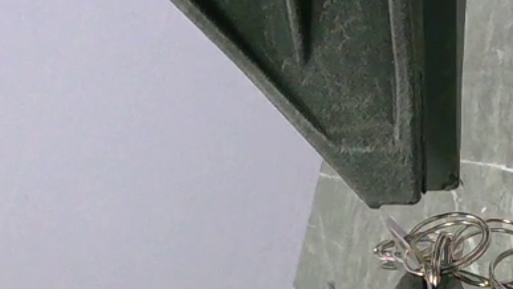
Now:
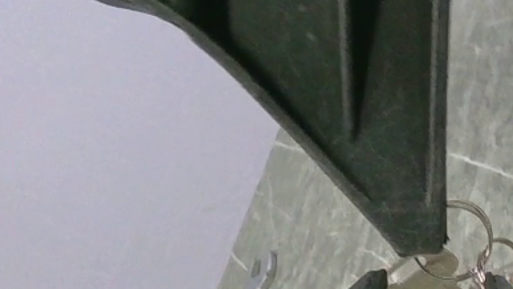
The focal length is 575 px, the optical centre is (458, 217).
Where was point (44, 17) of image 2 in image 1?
[91, 91]
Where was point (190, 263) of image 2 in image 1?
out of view
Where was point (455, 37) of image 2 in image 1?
[476, 44]
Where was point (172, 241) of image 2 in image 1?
[236, 285]
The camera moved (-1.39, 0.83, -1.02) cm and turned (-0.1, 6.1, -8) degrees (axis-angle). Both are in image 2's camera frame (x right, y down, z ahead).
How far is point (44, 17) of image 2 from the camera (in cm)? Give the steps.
Same point in image 1: (91, 91)
Lens distortion: too large to triangulate
Depth ~ 56.4 cm
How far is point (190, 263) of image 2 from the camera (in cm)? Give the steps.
Same point in image 1: out of view, so can't triangulate
Depth ~ 65.2 cm
